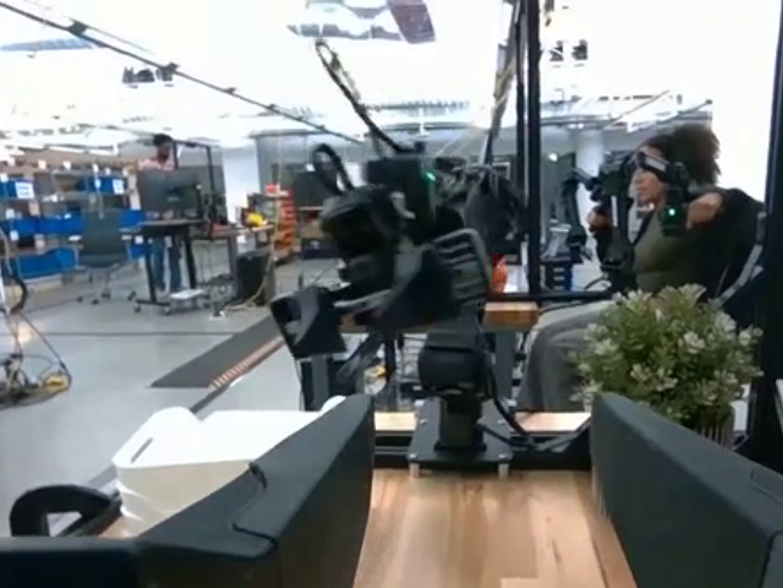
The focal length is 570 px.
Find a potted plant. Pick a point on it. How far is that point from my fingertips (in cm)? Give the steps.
Where the fingertips would meet: at (492, 422), depth ≈ 11.0 cm
Potted plant: at (669, 355), depth ≈ 52.0 cm
Ahead = object depth - fingertip depth = 52.0 - 11.0 = 41.0 cm
Right of the fingertips ≈ 20.0 cm
Down from the fingertips ≈ 1.1 cm
Total distance = √(ahead² + right² + down²) = √(41.0² + 20.0² + 1.1²) = 45.6 cm
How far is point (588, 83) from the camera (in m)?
4.670
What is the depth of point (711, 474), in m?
0.071
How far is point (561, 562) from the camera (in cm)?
52.8
